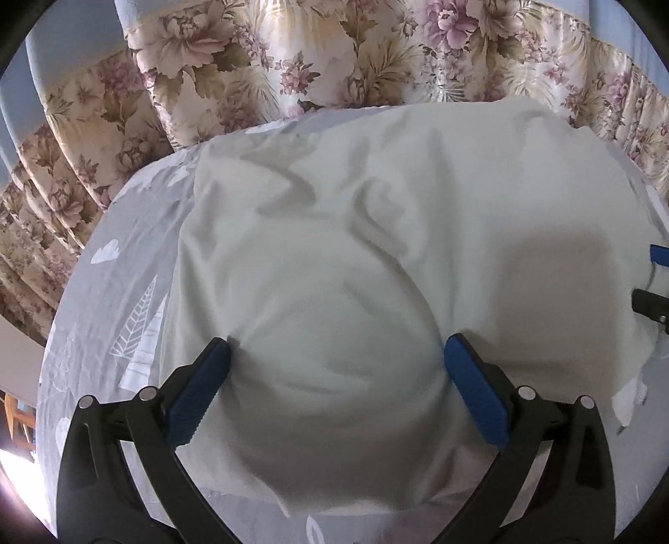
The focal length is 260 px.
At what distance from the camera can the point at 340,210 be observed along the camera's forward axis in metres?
0.135

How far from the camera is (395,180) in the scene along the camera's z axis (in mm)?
138

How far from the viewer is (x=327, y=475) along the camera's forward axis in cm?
8.5

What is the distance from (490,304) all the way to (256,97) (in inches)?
18.38

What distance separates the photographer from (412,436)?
0.295 ft

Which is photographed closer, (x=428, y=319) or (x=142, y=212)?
(x=428, y=319)

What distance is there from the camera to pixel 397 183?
13.6 centimetres

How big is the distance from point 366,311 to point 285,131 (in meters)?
0.271

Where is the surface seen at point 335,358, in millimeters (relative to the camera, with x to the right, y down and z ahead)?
(1, 39, 107)

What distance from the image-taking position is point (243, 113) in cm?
39.4

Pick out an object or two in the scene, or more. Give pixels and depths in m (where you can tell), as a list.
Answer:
- flowered curtain (234,55)
- bed (126,268): 0.196 m

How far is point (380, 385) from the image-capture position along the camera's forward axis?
0.100 meters

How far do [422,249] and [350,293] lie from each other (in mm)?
41

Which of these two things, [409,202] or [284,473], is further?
[409,202]

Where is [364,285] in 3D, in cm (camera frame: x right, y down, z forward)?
(1.4, 0.8, 11.9)

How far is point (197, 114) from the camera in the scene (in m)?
0.321

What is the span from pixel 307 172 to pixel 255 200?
3.8cm

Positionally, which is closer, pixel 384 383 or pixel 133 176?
pixel 384 383
